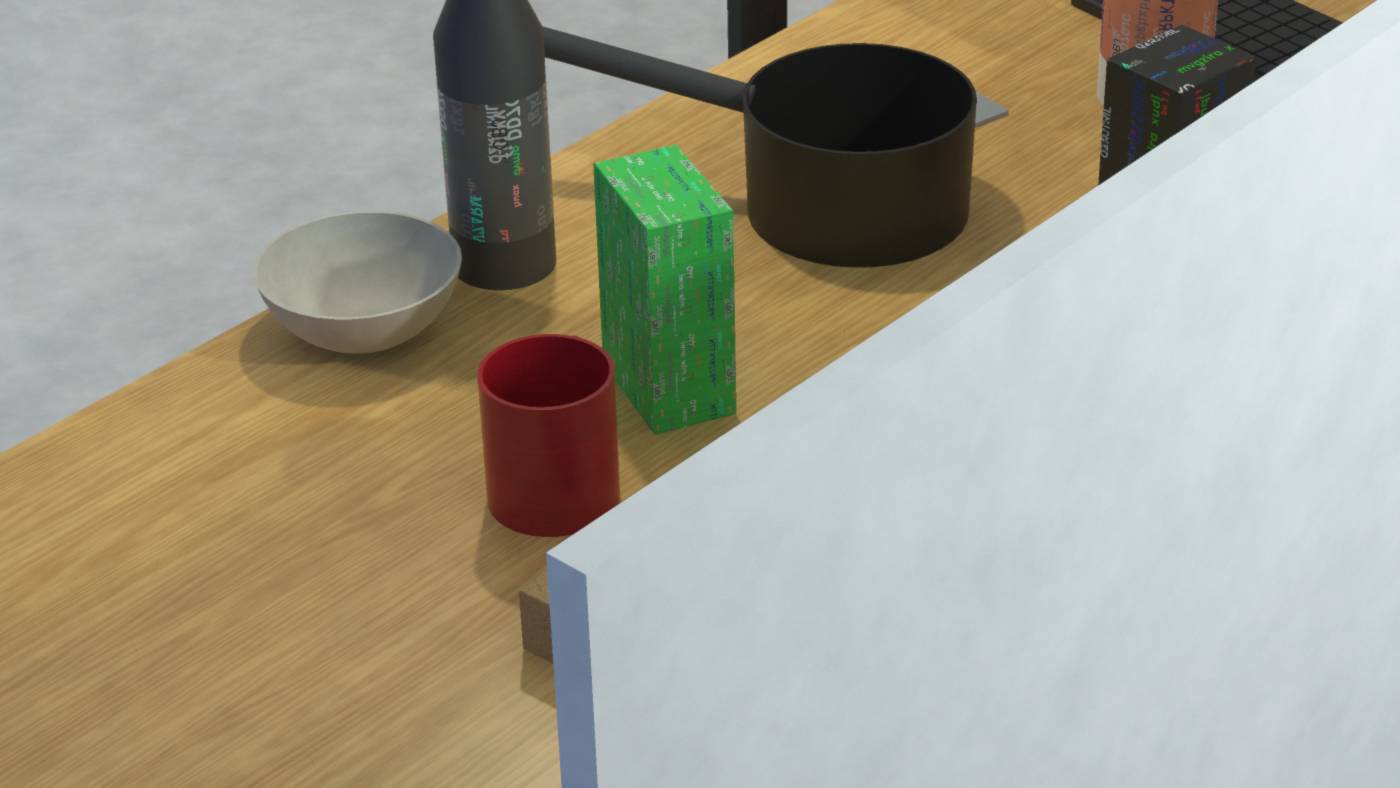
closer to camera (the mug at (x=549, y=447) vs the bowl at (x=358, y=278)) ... the mug
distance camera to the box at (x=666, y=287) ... 1.78 m
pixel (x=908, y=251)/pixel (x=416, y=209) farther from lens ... pixel (x=416, y=209)
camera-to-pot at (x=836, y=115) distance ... 2.12 m
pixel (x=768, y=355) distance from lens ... 1.91 m
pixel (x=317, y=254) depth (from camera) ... 1.98 m
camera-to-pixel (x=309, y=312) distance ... 1.96 m
